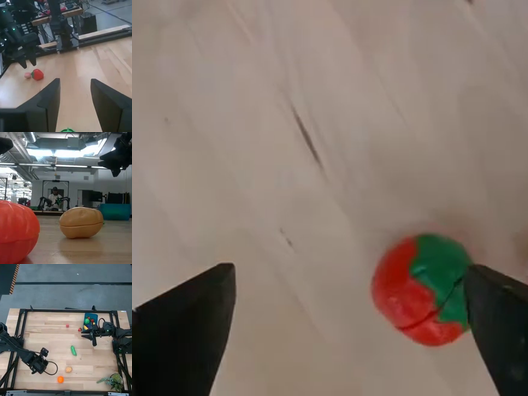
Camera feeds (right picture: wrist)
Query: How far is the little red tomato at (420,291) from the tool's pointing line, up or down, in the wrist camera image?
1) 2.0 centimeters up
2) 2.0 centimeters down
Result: 2
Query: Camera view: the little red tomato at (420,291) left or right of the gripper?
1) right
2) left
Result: 1
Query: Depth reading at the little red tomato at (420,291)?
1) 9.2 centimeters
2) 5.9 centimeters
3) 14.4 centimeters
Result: 3
